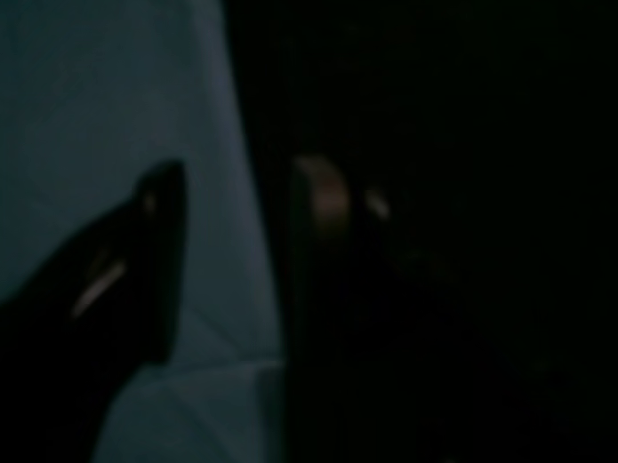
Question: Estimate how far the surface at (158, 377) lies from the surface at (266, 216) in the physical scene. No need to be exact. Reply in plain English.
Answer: Best guess: 4 inches.

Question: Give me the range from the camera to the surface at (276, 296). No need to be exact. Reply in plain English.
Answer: The depth is 9 inches.

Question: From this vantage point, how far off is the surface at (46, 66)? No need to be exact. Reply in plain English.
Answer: About 11 inches.

